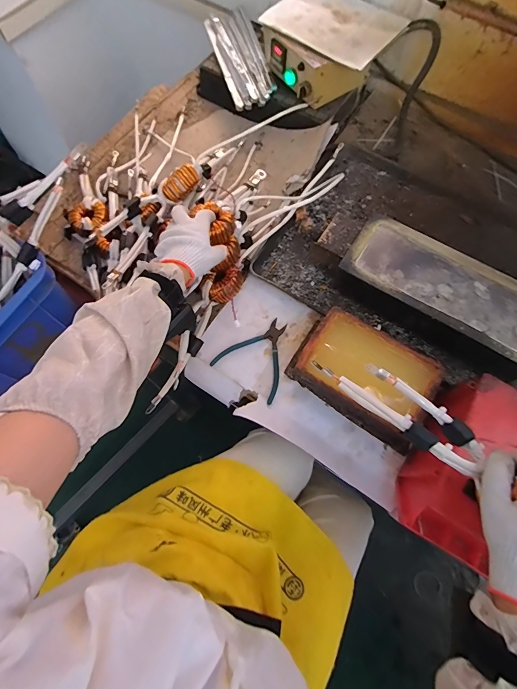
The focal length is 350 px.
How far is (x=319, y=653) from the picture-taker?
496 mm

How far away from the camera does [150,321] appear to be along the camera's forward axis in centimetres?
40.0

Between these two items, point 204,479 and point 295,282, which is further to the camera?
point 295,282

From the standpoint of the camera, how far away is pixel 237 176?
0.782 metres

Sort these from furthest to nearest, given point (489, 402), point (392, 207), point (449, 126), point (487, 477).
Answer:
point (449, 126) → point (392, 207) → point (489, 402) → point (487, 477)

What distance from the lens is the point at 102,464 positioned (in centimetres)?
107.6

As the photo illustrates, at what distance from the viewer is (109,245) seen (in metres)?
0.660

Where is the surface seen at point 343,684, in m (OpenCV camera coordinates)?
(0.295, 1.182, 1.203)

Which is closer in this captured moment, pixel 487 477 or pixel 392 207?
pixel 487 477

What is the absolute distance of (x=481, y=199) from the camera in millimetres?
735

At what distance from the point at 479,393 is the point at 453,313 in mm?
141

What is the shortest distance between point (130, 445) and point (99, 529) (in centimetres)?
62.9

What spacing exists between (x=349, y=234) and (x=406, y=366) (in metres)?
0.252

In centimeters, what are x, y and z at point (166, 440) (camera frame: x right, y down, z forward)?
(-34.1, 35.6, 128.6)

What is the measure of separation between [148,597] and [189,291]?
0.460m

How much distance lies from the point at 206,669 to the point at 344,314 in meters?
0.467

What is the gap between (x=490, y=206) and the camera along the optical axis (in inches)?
28.77

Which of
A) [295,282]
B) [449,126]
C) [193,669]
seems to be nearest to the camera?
[193,669]

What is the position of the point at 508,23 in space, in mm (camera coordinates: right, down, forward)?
(474, -610, 657)

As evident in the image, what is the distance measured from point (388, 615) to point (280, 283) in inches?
50.71

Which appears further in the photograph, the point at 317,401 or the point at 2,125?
the point at 2,125

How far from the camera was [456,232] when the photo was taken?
2.298 feet

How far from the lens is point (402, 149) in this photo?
2.630 ft
